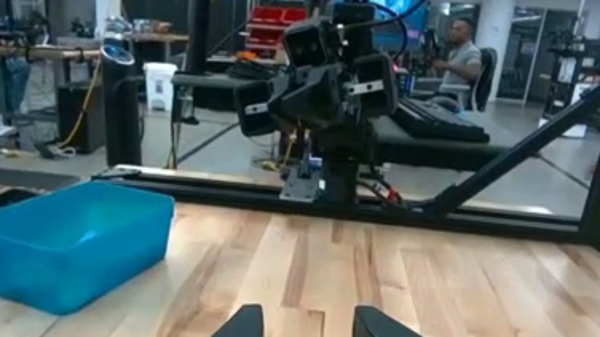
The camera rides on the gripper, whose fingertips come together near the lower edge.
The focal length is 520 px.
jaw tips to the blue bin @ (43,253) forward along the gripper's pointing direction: 31 cm
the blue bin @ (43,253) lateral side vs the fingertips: Left
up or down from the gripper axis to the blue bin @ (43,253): Down
